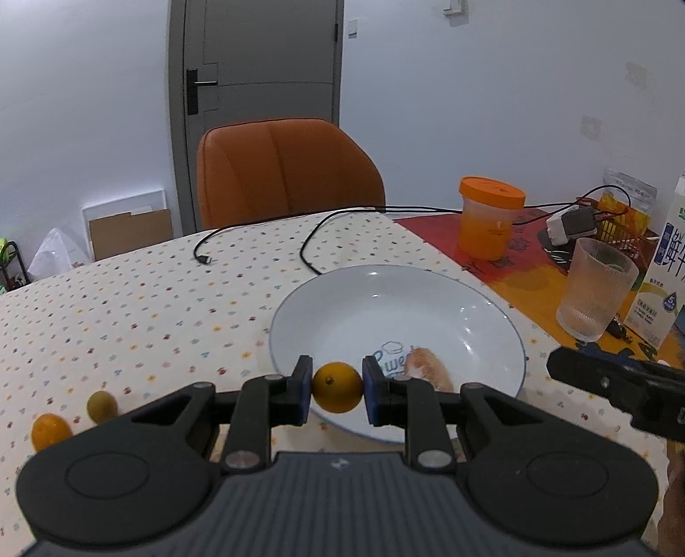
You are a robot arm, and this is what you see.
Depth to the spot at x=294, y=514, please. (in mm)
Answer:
44 mm
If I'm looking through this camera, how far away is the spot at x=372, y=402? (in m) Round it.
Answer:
0.10 m
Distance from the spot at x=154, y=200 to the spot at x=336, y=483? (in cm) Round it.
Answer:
169 cm
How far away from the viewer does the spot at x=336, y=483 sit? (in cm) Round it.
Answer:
5 cm
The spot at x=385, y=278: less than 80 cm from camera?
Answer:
yep
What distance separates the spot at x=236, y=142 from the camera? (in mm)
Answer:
587 mm
